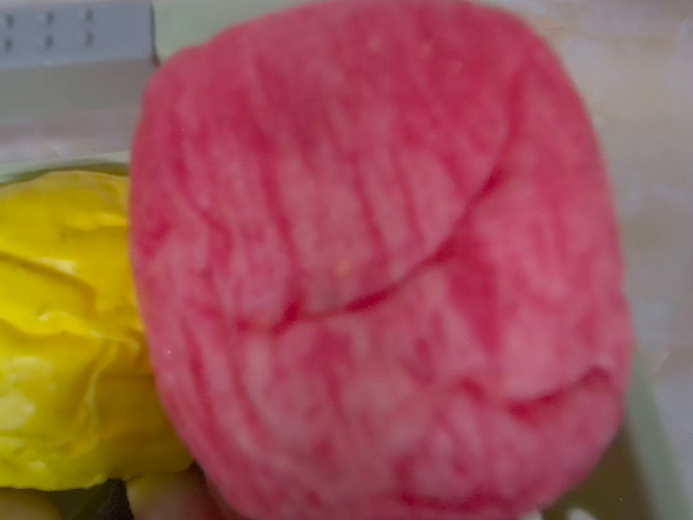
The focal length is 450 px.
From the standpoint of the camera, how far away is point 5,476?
7.4 cm

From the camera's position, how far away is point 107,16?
69mm

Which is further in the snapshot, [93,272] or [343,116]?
[93,272]

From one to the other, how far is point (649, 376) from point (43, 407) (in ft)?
0.580

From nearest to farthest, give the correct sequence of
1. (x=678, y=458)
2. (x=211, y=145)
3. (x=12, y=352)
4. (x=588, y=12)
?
(x=211, y=145), (x=12, y=352), (x=678, y=458), (x=588, y=12)

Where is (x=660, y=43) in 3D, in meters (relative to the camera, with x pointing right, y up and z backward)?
(0.122, 0.081, -0.194)

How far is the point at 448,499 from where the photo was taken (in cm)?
4.8

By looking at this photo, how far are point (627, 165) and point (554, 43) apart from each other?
0.052m

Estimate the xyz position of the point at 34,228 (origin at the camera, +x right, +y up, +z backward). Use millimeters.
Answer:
(-61, 6, -78)

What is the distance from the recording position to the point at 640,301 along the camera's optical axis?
169 millimetres

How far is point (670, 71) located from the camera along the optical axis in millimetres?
192

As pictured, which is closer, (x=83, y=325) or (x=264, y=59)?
(x=264, y=59)

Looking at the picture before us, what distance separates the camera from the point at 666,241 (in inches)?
6.91

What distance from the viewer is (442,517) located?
0.049 m

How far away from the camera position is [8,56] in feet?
0.220

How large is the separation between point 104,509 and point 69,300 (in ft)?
0.118

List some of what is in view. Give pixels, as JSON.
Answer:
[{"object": "bumpy red round fruit", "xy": [380, 277]}]
